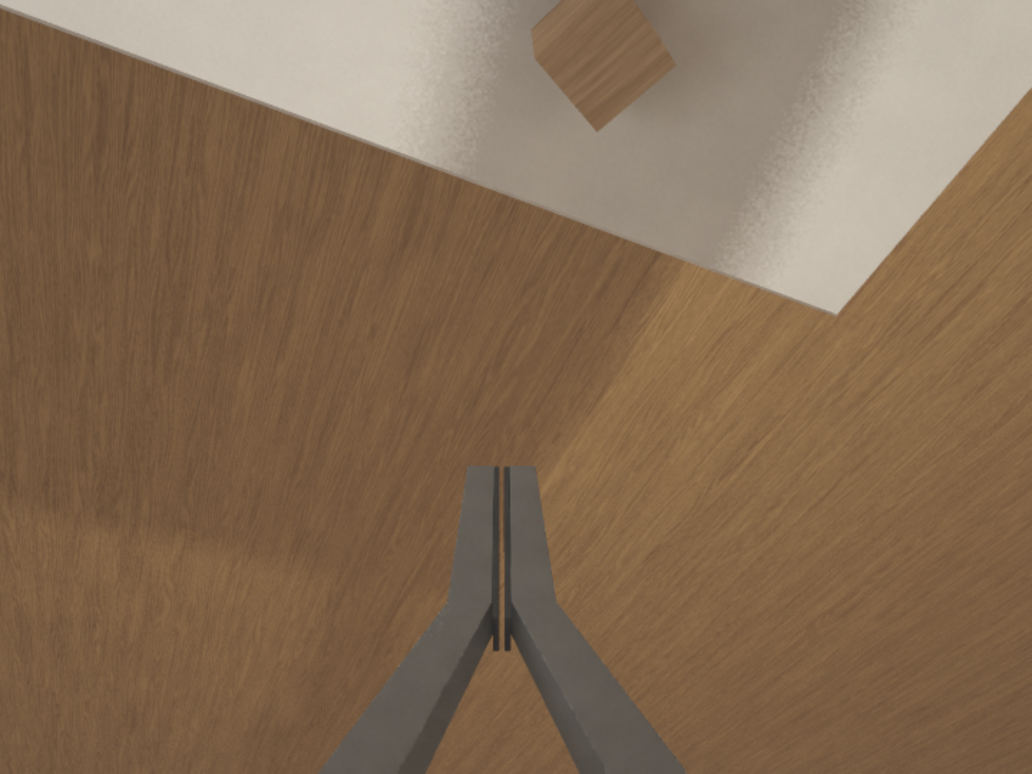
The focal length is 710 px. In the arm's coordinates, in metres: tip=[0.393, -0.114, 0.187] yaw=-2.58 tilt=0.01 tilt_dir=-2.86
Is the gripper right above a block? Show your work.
Block: at (599, 55)
Going straight down, the gripper lands at: (497, 153)
Gap right in the picture ≈ 0.026 m
Gap up in the picture ≈ 0.037 m
Picture right, in the arm's axes = (cos(yaw), sin(yaw)) = (cos(-2.58), sin(-2.58)) = (-0.846, -0.533)
Picture up, in the arm's axes = (-sin(yaw), cos(yaw)) = (0.533, -0.846)
Move = gap right × picture right + gap up × picture up = 0.026 × (-0.846, -0.533) + 0.037 × (0.533, -0.846) = (-0.002, -0.045) m
New position = tip + move = (0.393, -0.114) + (-0.002, -0.045) = (0.391, -0.159) m
Distance to move = √((-0.002)² + (-0.045)²) = 0.045 m
Lined up (within 0.02 m)? 0.045 ≥ 0.02, so no
